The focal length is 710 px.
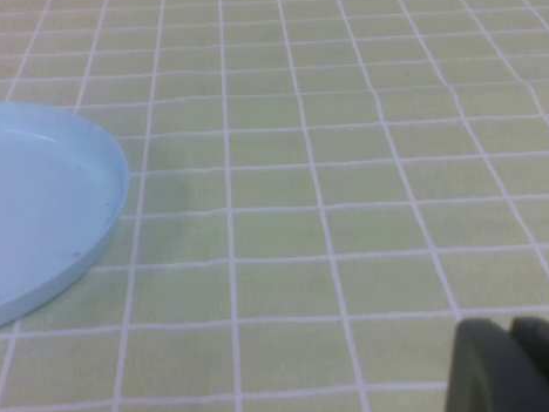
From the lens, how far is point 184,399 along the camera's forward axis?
0.984ft

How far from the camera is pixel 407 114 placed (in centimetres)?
48.8

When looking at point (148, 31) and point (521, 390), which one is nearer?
point (521, 390)

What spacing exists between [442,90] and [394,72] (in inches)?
1.63

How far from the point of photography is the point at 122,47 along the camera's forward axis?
572mm

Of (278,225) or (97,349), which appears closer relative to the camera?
(97,349)

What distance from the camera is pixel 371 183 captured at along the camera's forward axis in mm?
424

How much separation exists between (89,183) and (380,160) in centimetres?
17.7

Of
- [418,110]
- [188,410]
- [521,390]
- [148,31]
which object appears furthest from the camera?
[148,31]

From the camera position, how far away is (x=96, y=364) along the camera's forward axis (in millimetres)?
315

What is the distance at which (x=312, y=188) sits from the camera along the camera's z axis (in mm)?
421

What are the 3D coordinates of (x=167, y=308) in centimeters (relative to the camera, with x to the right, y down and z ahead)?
(-5.2, 5.0, 34.3)

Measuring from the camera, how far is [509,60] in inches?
21.63

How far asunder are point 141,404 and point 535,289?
0.648 feet

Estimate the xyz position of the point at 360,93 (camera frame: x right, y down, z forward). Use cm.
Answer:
(6.1, -7.9, 51.2)

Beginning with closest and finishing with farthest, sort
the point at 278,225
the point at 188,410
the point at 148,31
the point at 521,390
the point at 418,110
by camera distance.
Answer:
the point at 521,390, the point at 188,410, the point at 278,225, the point at 418,110, the point at 148,31

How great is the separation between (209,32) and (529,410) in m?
0.540

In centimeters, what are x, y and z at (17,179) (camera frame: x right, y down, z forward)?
(-15.3, -1.6, 41.8)

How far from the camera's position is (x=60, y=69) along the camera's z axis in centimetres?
54.2

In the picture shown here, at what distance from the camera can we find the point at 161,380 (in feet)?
1.009

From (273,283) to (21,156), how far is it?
188 mm
